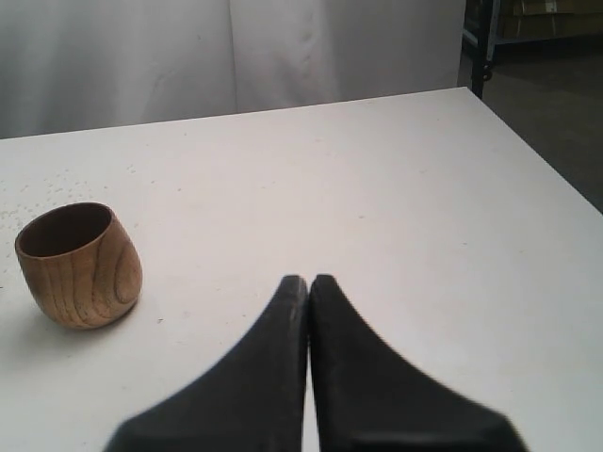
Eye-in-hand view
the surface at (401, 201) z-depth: 47.0 cm
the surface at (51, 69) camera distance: 83.8 cm
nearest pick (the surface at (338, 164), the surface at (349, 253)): the surface at (349, 253)
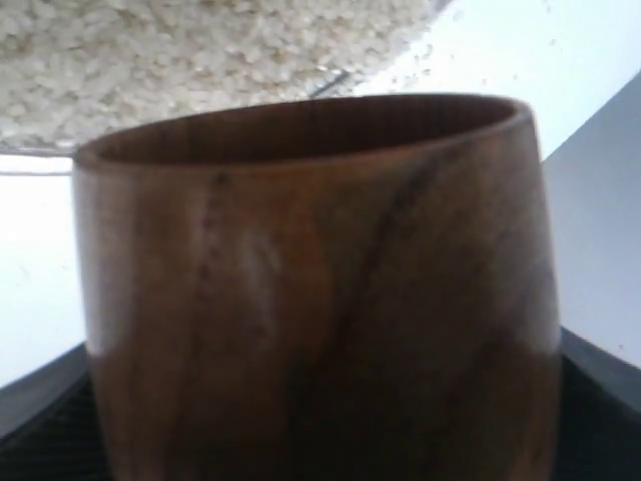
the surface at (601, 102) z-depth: 37.4 cm
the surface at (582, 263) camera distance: 55.8 cm
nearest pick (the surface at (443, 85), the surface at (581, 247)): the surface at (443, 85)
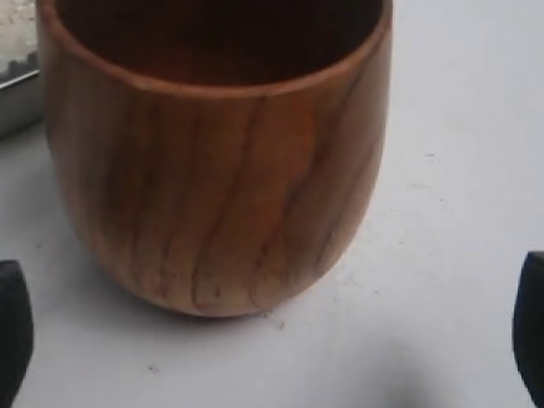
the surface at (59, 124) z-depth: 11.6 cm
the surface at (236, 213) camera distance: 11.2 cm
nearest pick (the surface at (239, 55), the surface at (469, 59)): the surface at (239, 55)
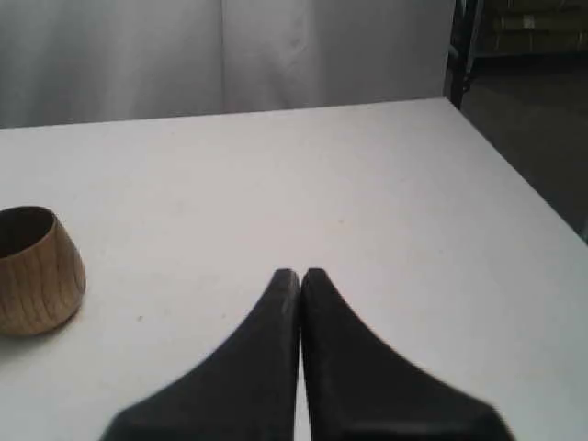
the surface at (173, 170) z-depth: 54.7 cm
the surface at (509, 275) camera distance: 38.3 cm
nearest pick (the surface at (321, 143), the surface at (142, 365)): the surface at (142, 365)
